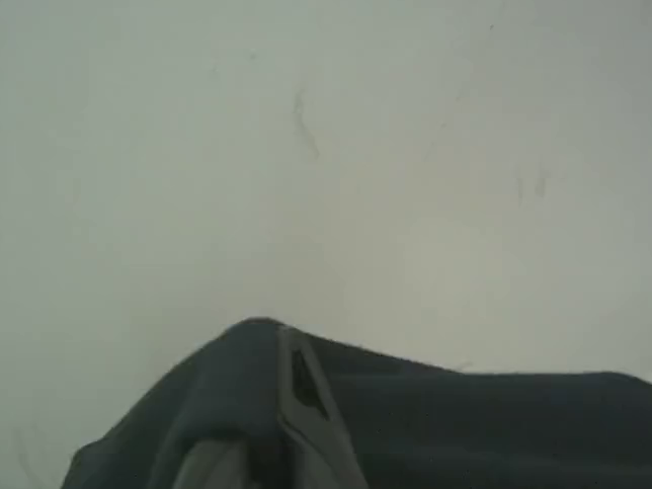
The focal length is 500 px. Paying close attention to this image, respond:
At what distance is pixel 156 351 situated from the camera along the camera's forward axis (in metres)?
0.257

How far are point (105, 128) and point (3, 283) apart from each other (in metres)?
0.109

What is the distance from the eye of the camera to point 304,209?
0.212 m

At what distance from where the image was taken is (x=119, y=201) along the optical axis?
21.2cm

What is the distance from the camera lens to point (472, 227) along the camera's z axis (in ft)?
0.703

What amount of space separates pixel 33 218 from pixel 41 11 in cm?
9.0

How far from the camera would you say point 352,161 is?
0.201 m

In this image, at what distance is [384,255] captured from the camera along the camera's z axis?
8.78 inches

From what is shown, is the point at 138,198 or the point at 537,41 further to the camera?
the point at 537,41

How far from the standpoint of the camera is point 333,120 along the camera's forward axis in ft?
0.632

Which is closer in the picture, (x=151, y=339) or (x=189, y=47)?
(x=189, y=47)

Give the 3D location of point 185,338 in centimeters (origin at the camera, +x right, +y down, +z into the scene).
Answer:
(-7.3, 5.0, 25.2)

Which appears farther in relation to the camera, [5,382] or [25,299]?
[5,382]

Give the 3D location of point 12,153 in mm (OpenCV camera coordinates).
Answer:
(-133, -39, 202)

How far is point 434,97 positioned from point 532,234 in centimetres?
7.3

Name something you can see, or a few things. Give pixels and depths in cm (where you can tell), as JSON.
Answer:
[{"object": "garment", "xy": [554, 456]}, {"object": "pale wall", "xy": [49, 120], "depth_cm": 19.5}]

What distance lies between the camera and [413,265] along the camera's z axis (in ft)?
0.739

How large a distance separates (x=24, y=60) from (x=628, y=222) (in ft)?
0.817
